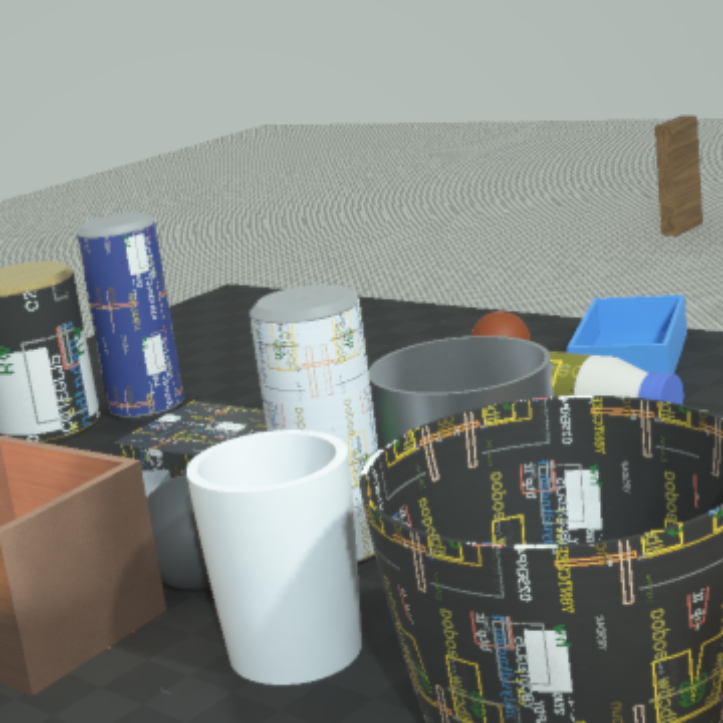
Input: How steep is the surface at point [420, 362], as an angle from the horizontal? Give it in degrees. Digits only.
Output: 90
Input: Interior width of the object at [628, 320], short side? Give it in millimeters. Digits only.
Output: 55
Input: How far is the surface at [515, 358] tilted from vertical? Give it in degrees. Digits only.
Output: 0
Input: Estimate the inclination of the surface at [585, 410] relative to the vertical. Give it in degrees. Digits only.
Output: 4
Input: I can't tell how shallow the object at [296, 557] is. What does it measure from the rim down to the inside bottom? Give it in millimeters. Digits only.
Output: 83
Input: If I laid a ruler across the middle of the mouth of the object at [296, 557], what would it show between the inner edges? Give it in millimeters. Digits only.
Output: 60
